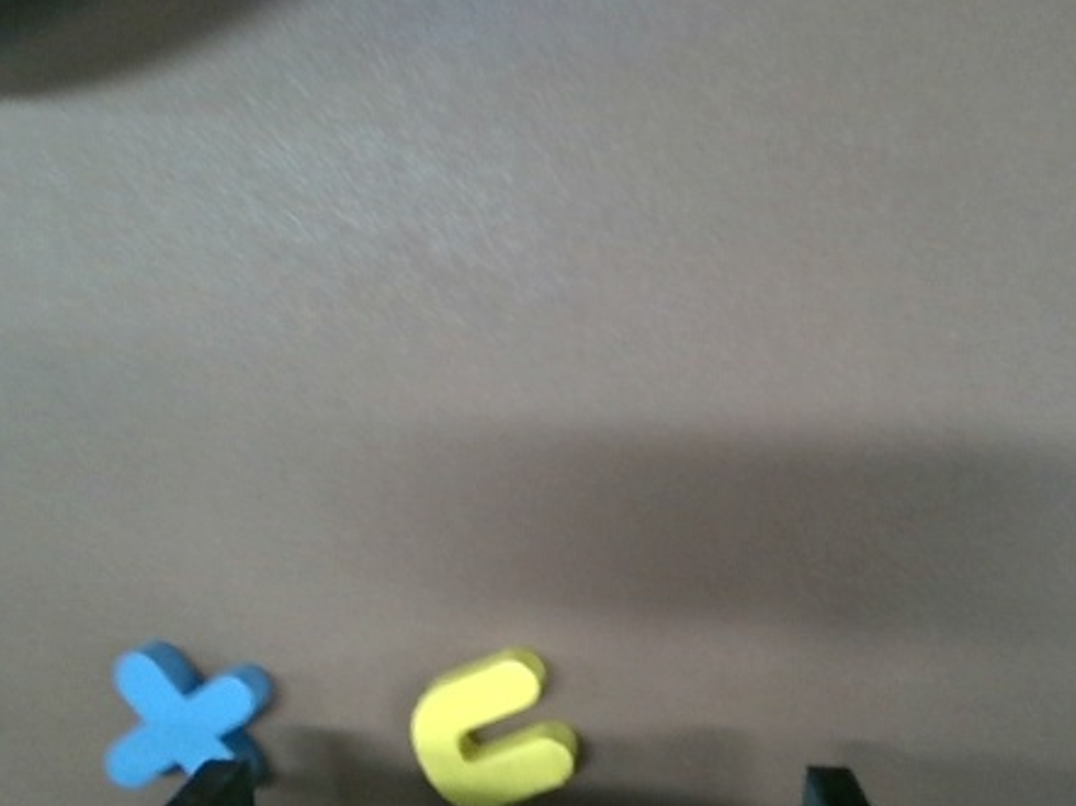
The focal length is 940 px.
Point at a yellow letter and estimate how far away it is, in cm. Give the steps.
Location: (482, 775)
Endpoints: (464, 666), (519, 803)
Size in the image = √((519 - 464)² + (803 - 666)²) = 148 px
Physical size ≈ 2.5 cm
Depth = focal length × physical size / size in the image = 940 × 2.5 / 148 = 15.9 cm
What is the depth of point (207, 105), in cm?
15.6
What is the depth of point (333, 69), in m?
0.154
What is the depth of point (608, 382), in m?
0.157
